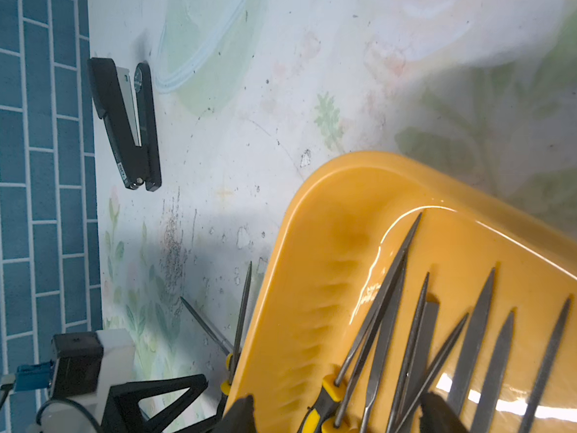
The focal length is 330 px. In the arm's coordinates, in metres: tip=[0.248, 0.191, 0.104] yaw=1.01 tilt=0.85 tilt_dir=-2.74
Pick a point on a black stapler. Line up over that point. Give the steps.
Black stapler: pixel (116, 92)
Where the gripper would land: (459, 328)
Offset right in the picture ≈ -0.393 m
Offset up in the picture ≈ 0.185 m
Picture right, in the arm's axes = (cos(yaw), sin(yaw)) = (cos(1.01), sin(1.01)) = (0.532, 0.847)
Picture up, in the arm's axes = (-sin(yaw), cos(yaw)) = (-0.847, 0.532)
Move = offset right · picture right + offset up · picture up = -0.393 · (0.532, 0.847) + 0.185 · (-0.847, 0.532) = (-0.366, -0.234) m
New position = tip + move = (0.248, 0.191) + (-0.366, -0.234) = (-0.118, -0.043) m
Length of the move = √((-0.366)² + (-0.234)²) = 0.434 m
Lined up before moving (within 0.02 m)? 0.434 ≥ 0.02, so no
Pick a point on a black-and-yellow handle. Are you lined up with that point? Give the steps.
Black-and-yellow handle: pixel (322, 411)
Where the gripper would land: (459, 328)
Offset right in the picture ≈ -0.082 m
Offset up in the picture ≈ -0.065 m
Picture right, in the arm's axes = (cos(yaw), sin(yaw)) = (cos(1.01), sin(1.01)) = (0.532, 0.847)
Picture up, in the arm's axes = (-sin(yaw), cos(yaw)) = (-0.847, 0.532)
Move = offset right · picture right + offset up · picture up = -0.082 · (0.532, 0.847) + (-0.065) · (-0.847, 0.532) = (0.011, -0.104) m
New position = tip + move = (0.248, 0.191) + (0.011, -0.104) = (0.259, 0.087) m
Length of the move = √(0.011² + (-0.104)²) = 0.105 m
Lined up (within 0.02 m)? 0.105 ≥ 0.02, so no
